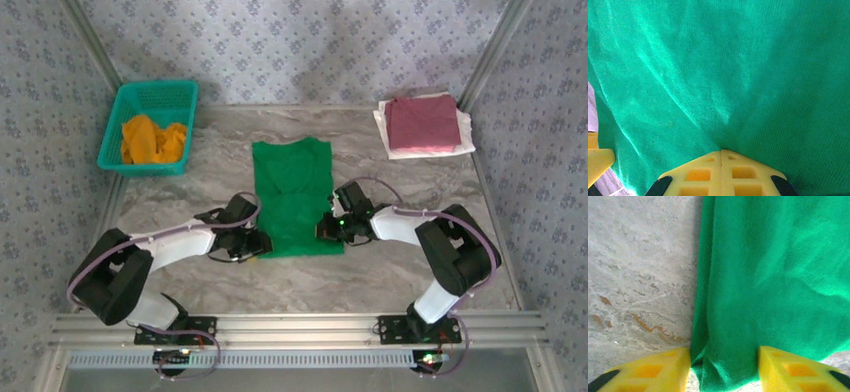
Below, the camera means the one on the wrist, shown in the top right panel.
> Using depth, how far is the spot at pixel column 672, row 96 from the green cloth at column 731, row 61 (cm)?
4.9
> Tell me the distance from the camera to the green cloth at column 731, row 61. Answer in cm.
7.5
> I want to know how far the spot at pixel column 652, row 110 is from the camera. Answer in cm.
12.3
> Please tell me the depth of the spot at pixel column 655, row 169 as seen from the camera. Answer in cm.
12.8
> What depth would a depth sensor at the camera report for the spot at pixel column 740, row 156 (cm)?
8.0
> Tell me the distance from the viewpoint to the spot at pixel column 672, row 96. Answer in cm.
10.3
